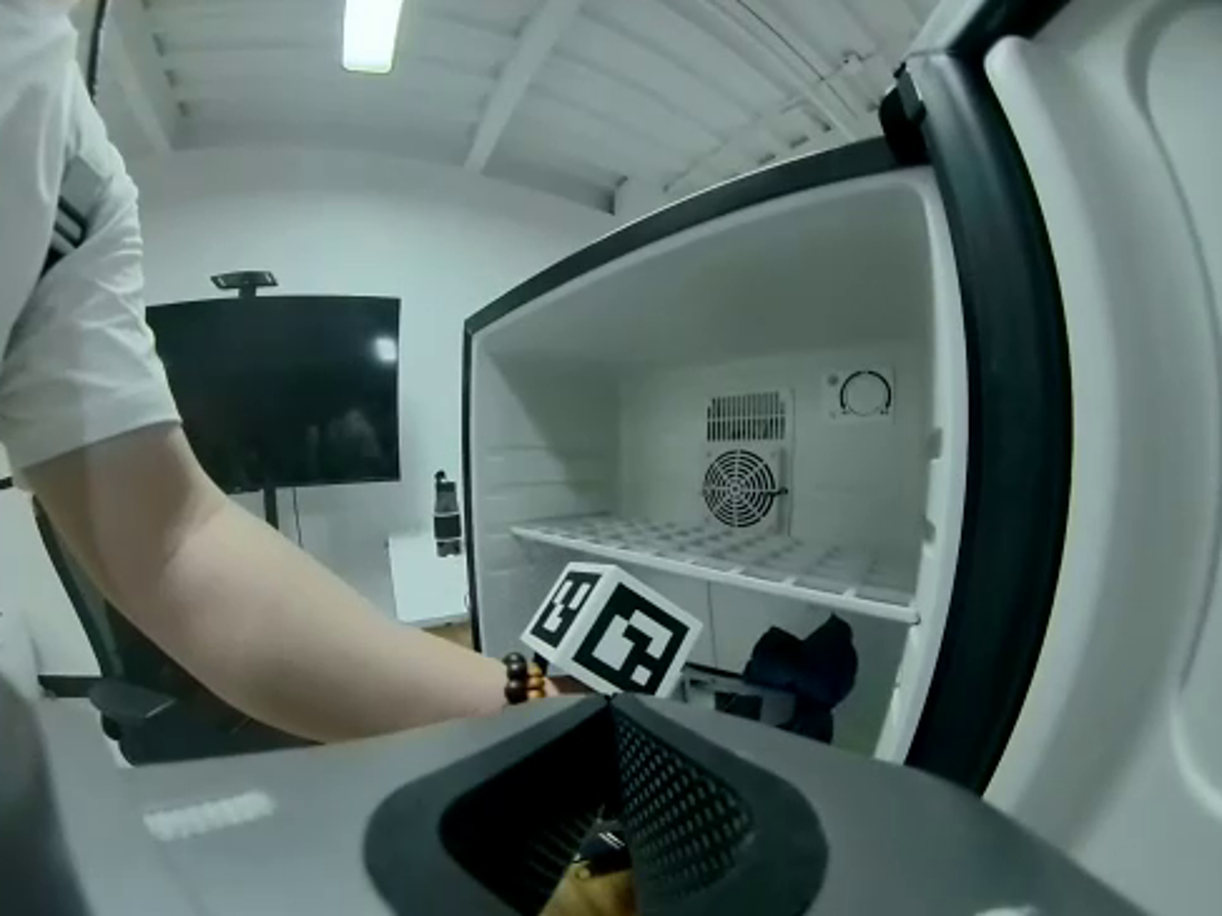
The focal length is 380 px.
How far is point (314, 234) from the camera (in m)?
1.283
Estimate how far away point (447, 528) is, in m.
1.210
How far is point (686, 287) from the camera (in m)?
0.230
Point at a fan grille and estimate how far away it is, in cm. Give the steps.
Pixel: (741, 483)
Endpoints: (705, 500), (776, 476)
Span in pixels = sqrt((776 - 705)**2 + (500 - 476)**2) = 75 px
Real span ~ 8.0 cm
Distance = focal length * real span / span in pixels = 380 * 8.0 / 75 = 40.5 cm
